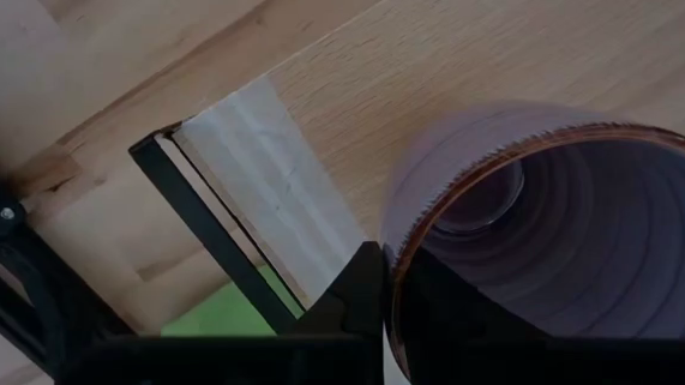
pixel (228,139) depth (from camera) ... 18.0 centimetres.
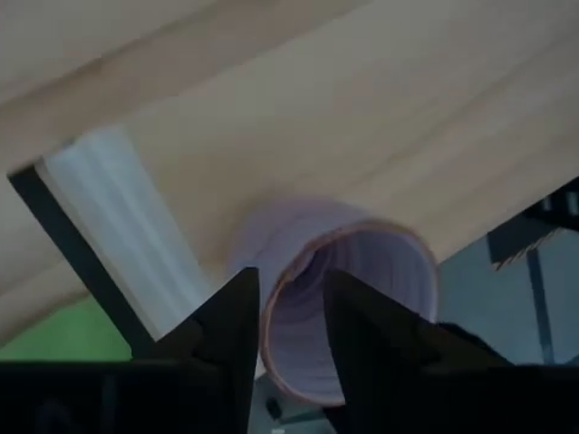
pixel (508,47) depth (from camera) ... 30.9 centimetres.
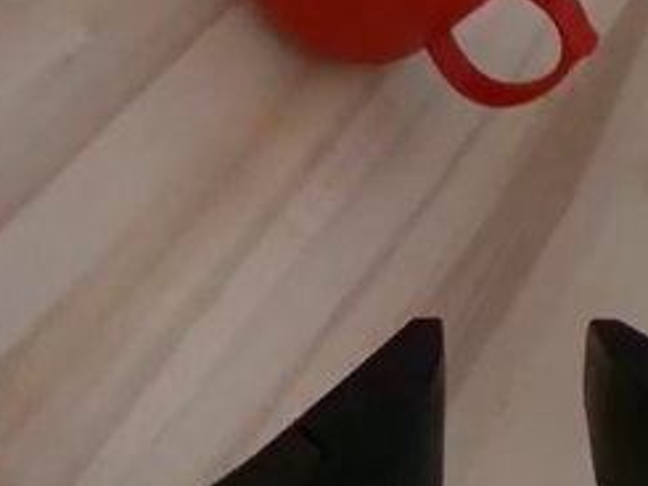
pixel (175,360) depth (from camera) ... 26.2 centimetres.
